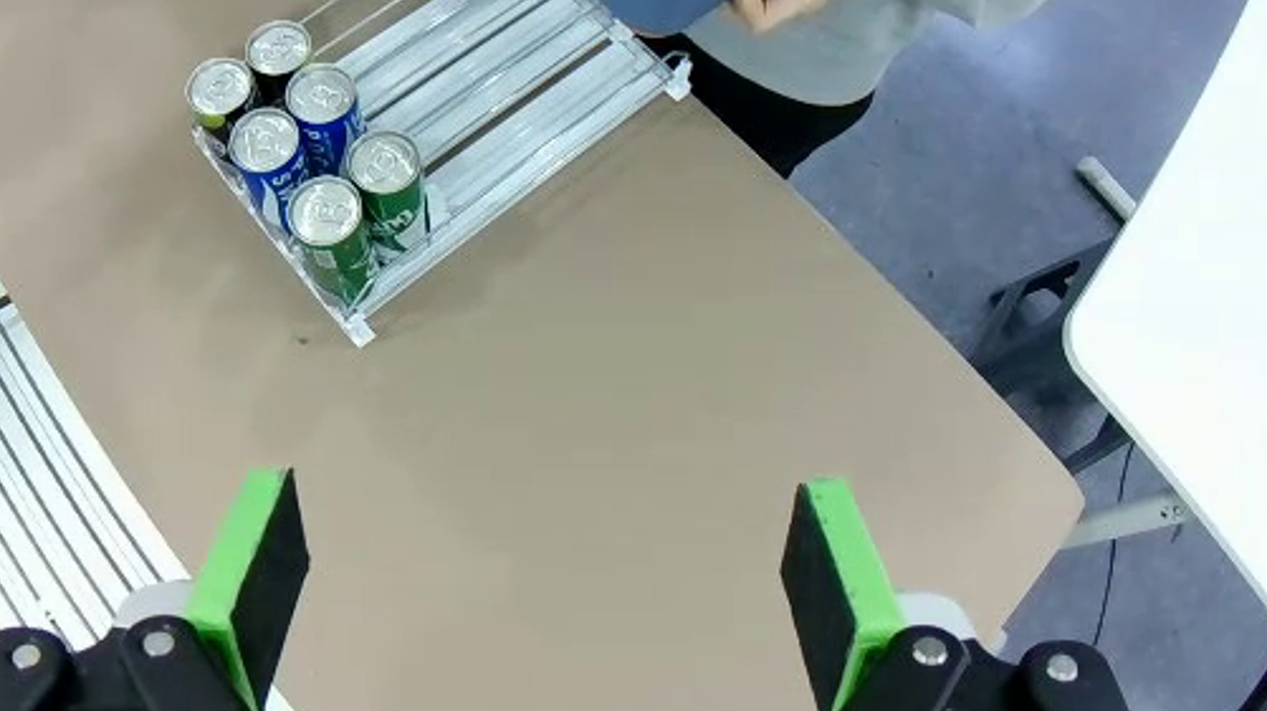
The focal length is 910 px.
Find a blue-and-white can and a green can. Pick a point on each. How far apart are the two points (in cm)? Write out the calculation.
Blue-and-white can: pixel (264, 145), depth ~ 62.2 cm
Green can: pixel (324, 208), depth ~ 60.7 cm
Difference across the image ~ 6.7 cm
Depth difference = 62.2 - 60.7 = 1.5 cm
Straight-line distance = sqrt(difference across the image**2 + depth difference**2) = sqrt(6.7**2 + 1.5**2) = 6.9 cm
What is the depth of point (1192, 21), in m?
2.101
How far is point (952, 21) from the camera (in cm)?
200.9
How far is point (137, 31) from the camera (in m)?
0.824
